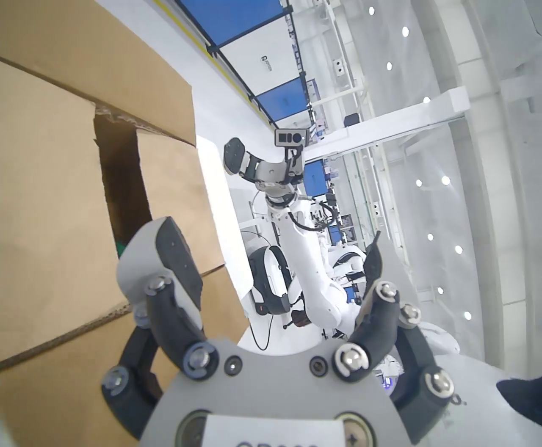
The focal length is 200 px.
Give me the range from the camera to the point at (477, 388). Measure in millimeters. It's roughly 277 millimeters from the lens.
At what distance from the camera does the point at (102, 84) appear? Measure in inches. 8.3 inches.
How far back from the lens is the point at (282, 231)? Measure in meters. Somewhere near 0.468 meters.
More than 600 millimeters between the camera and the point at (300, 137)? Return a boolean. false
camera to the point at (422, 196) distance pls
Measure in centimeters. The point at (422, 196) sits about 554.3 centimeters away.
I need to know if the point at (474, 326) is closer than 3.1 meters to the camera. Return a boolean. false
